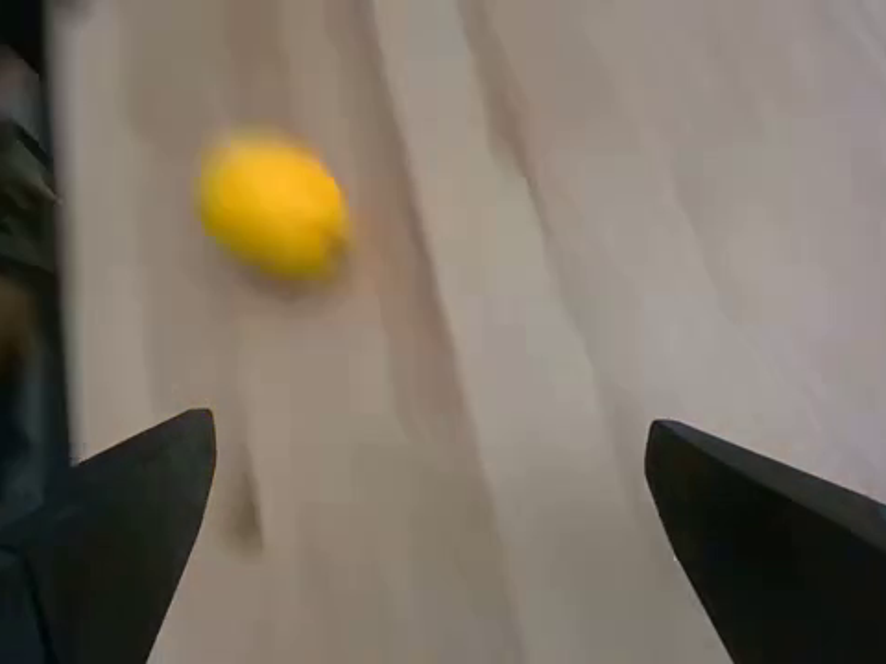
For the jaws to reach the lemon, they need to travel 2.1 inches left, 1.0 inches up and 5.1 inches forward.
